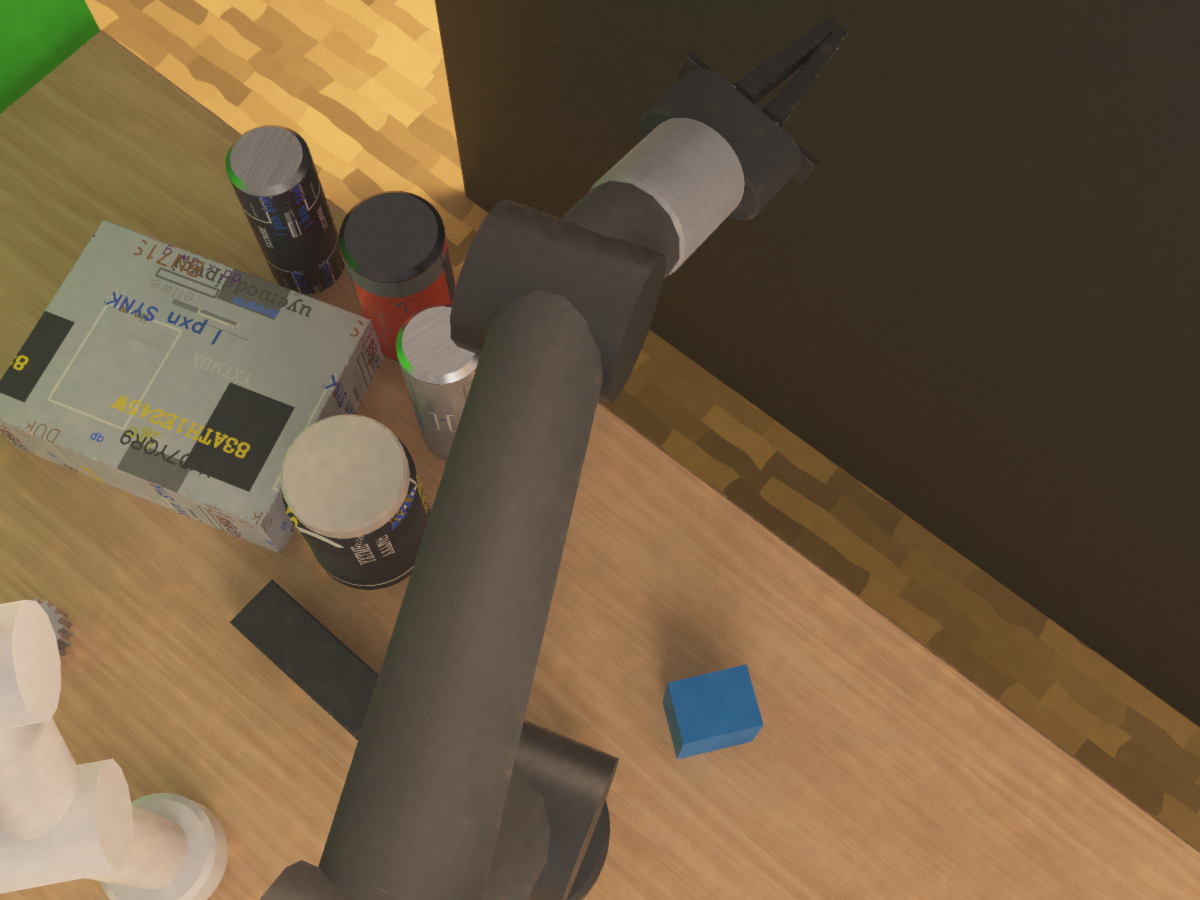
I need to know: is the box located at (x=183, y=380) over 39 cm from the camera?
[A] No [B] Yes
[B] Yes

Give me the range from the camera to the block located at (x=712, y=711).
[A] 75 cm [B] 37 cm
[A] 75 cm

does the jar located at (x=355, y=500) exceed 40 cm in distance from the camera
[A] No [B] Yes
[B] Yes

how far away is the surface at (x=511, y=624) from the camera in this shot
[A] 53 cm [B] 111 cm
[A] 53 cm

